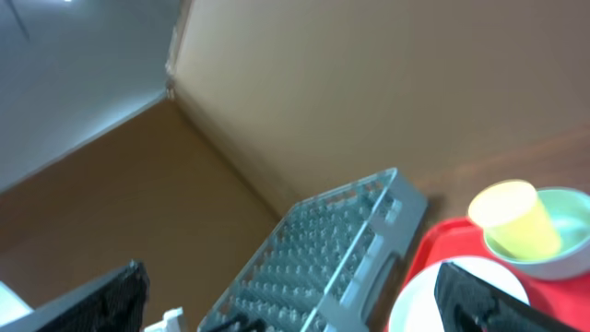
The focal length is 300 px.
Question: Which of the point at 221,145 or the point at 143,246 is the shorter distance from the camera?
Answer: The point at 143,246 is the nearer one.

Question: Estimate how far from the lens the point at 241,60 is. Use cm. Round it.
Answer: Looks like 86 cm.

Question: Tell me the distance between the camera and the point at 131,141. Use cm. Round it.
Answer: It's about 102 cm away.

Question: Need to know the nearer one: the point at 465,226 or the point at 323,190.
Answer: The point at 465,226 is nearer.

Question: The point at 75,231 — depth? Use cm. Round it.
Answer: About 87 cm.

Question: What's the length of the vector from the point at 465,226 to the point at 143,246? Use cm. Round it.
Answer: Straight line: 88 cm.

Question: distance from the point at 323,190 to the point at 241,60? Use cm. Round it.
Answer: roughly 50 cm

